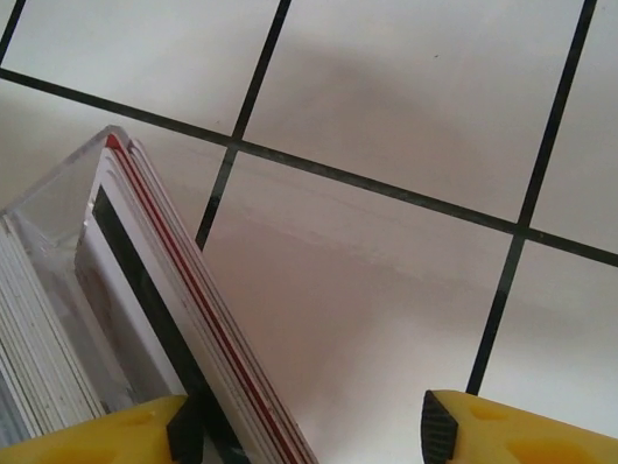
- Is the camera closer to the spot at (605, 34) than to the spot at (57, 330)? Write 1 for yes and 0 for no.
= 0
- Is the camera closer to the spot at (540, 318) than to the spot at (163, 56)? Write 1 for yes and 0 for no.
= 1
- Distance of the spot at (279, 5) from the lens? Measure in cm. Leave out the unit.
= 16.7
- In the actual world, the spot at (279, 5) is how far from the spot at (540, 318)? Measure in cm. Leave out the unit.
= 13.9
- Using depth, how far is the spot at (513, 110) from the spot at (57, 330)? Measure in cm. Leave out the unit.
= 14.8
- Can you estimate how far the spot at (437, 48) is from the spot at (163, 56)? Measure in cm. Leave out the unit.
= 9.7
